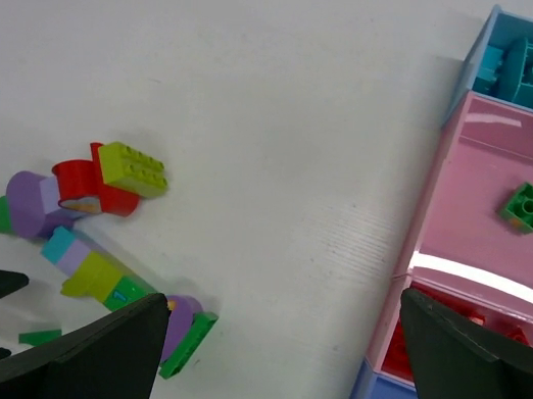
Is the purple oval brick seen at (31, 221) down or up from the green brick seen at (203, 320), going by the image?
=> up
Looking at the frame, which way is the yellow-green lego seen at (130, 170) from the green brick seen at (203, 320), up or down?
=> up
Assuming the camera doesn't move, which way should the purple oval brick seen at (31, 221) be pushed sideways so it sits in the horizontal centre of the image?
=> right
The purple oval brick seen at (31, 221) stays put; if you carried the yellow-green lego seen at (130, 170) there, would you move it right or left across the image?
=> left
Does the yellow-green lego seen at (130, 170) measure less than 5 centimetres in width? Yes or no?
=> yes
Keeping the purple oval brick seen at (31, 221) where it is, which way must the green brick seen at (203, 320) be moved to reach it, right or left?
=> left
